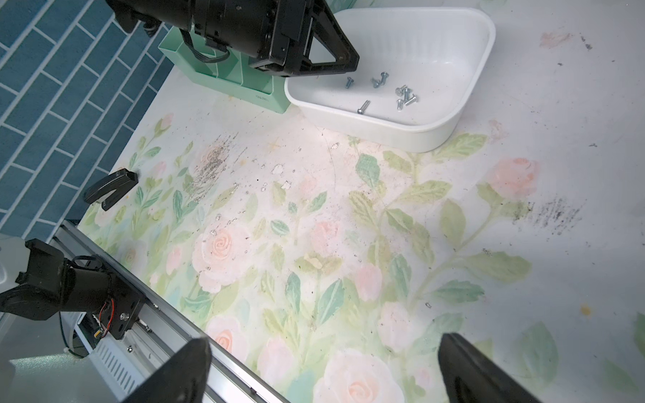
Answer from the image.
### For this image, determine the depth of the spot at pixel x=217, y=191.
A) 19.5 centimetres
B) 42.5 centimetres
B

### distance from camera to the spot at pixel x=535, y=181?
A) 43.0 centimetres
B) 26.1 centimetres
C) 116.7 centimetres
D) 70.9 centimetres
B

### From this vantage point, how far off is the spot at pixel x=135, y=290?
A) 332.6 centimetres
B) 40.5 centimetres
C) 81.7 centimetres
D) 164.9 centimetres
B

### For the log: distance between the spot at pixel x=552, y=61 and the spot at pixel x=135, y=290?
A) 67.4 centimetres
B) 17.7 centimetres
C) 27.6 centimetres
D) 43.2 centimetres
A

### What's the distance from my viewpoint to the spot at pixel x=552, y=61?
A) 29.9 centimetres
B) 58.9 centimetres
A

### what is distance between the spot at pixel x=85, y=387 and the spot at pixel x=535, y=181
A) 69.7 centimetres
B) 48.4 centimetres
A

